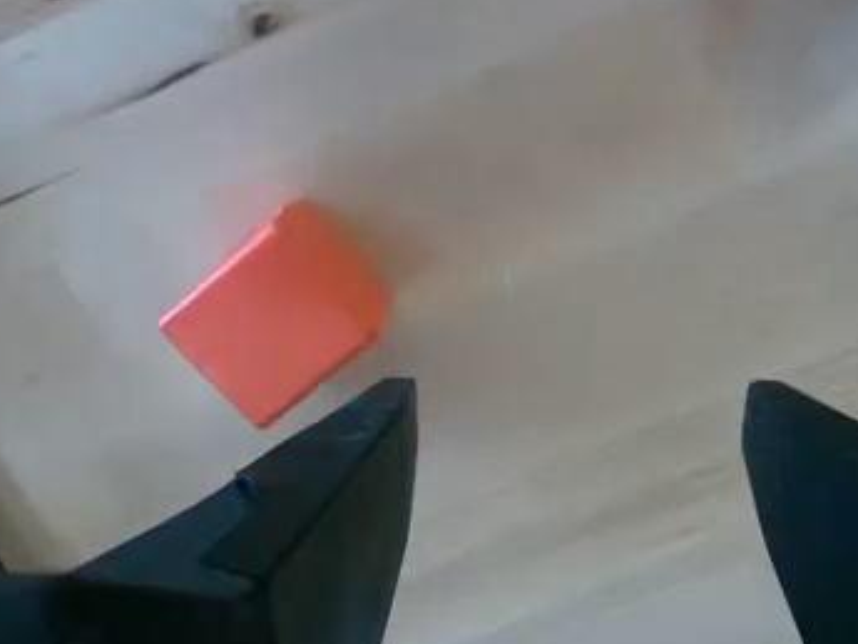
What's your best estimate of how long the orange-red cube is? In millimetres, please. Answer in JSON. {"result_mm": 43}
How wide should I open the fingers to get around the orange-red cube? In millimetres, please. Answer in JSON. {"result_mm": 28}
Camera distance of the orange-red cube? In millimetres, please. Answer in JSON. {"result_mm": 148}
